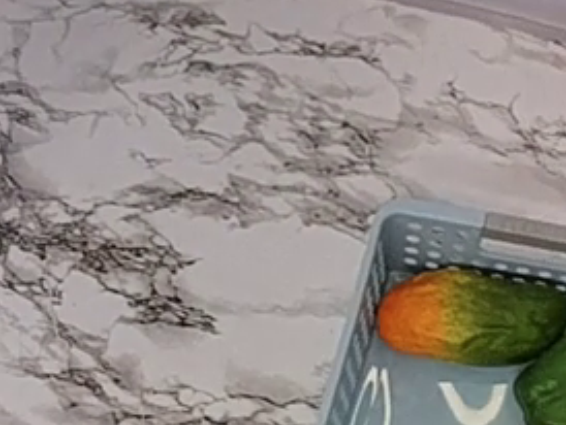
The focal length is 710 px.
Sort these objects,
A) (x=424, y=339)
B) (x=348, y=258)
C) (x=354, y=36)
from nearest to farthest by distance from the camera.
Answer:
(x=424, y=339) < (x=348, y=258) < (x=354, y=36)

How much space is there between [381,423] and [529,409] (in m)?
0.097

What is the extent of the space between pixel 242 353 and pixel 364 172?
0.528ft

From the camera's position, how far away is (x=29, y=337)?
49.9cm

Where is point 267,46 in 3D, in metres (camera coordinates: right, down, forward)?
(-0.012, -0.141, 0.594)

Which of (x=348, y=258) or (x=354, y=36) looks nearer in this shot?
(x=348, y=258)

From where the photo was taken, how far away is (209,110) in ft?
1.877

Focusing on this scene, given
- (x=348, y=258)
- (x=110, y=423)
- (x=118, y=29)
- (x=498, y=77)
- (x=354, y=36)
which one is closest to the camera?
(x=110, y=423)

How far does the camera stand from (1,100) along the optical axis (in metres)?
0.606

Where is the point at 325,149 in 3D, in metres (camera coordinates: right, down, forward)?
(0.032, -0.048, 0.542)

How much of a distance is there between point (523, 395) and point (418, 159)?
0.653ft

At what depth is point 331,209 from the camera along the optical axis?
519 millimetres

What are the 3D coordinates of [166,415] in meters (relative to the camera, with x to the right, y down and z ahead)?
(-0.076, 0.138, 0.464)

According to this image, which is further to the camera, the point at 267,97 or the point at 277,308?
the point at 267,97

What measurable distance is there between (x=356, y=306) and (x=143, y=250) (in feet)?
0.631

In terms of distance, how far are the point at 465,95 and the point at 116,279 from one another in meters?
0.303

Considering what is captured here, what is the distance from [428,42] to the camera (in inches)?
22.61

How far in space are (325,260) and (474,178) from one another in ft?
0.413

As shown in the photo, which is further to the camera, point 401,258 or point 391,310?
point 401,258

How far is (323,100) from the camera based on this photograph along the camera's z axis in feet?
1.845

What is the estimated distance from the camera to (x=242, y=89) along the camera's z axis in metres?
0.576

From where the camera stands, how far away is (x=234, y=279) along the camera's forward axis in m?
0.503

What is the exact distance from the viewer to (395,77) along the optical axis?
563 millimetres
